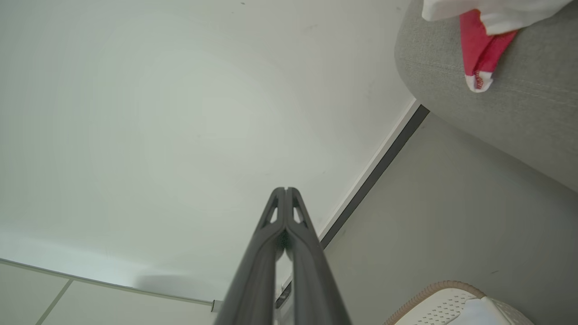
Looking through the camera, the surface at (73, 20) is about 47.0 centimetres away.
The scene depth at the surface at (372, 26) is 52.8 centimetres.
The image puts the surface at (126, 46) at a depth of 51.2 centimetres.
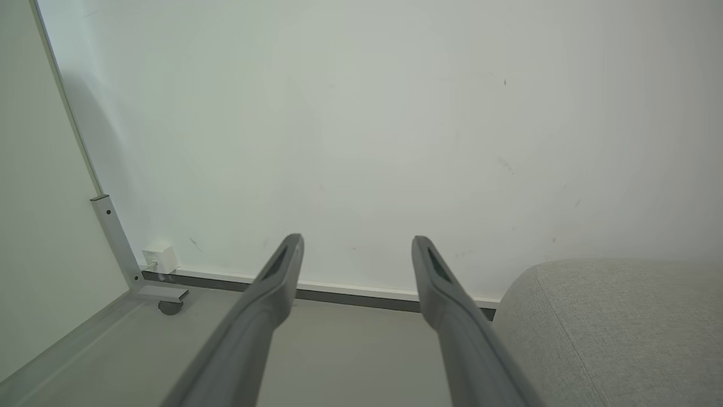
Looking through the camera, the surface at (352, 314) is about 82.0 centimetres away.
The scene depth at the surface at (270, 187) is 74.3 centimetres.
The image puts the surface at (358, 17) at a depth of 53.5 centimetres.
